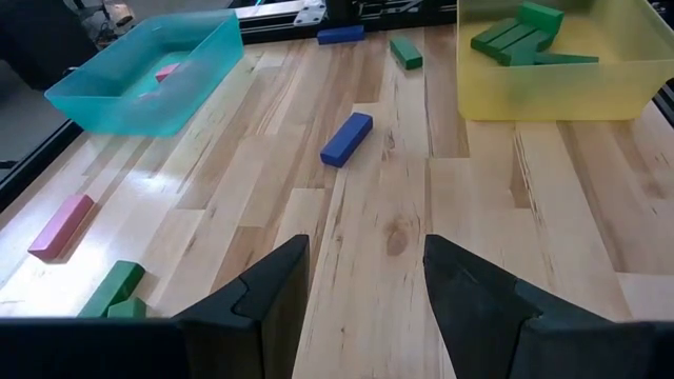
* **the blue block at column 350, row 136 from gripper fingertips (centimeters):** 27.2
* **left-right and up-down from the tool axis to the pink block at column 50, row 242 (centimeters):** left 30.3 / down 10.9
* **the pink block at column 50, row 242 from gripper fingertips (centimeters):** 38.1
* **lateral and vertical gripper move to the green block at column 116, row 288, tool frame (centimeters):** left 20.1 / down 12.1
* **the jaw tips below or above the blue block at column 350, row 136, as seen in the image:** below
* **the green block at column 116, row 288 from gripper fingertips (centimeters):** 27.6
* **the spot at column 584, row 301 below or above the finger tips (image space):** below
